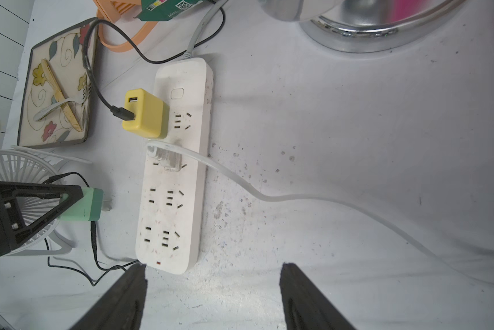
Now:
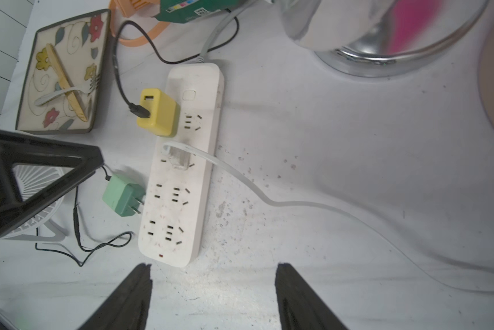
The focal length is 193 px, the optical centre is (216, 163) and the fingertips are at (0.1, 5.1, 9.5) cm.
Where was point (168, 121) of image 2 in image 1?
[156, 122]
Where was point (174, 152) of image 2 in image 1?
[162, 154]
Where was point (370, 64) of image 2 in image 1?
[369, 38]
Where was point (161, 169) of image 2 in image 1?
[153, 172]
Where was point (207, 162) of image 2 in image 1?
[199, 162]
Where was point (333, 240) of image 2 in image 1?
[341, 235]
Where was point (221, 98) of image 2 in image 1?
[211, 93]
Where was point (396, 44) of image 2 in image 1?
[398, 12]
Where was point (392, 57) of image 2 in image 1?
[393, 26]
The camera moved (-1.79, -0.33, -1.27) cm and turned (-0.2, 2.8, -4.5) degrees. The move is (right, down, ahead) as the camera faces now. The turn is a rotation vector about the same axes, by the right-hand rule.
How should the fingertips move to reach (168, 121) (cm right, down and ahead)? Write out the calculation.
Match in image 1: (156, 122)
Lens distortion: small
With the camera's turn undone = (156, 122) rotated by (0.2, -2.8, 4.5) degrees = (149, 116)
Shift in x = 149 - 168 = -19 px
Pixels from centre = 149 - 216 = -67 px
Depth = (focal length * move right - pixels from centre * move ahead) / shift = (193 * (-1.79) - (-67) * (-1.27)) / (-19) = (-345.47 - 85.09) / (-19) = -430.56 / (-19) = 22.7 cm
Right of the camera: about -5.6 cm
Down from the camera: about -4.5 cm
Offset = (right, down, depth) - fingertips = (-5.6, -4.5, 22.7) - (0.1, 5.1, 9.5) = (-5.7, -9.6, 13.2) cm
Between the fingers? no
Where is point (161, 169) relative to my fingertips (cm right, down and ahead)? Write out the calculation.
Match in image 1: (153, 172)
Lens distortion: small
With the camera's turn undone = (153, 172) rotated by (0.2, -2.8, 4.5) degrees = (142, 166)
Shift in x = 142 - 161 = -19 px
Pixels from centre = 142 - 216 = -74 px
Depth = (focal length * move right - pixels from centre * move ahead) / shift = (193 * (-1.79) - (-74) * (-1.27)) / (-19) = (-345.47 - 93.98) / (-19) = -439.45 / (-19) = 23.1 cm
Right of the camera = (x - centre x) * depth / focal length = (161 - 216) * 23.1 / 193 = -6.6 cm
Down from the camera = (y - centre y) * depth / focal length = (169 - 163) * 23.1 / 193 = 0.7 cm
Offset = (right, down, depth) - fingertips = (-6.6, 0.7, 23.1) - (0.1, 5.1, 9.5) = (-6.7, -4.4, 13.6) cm
Between the fingers? no
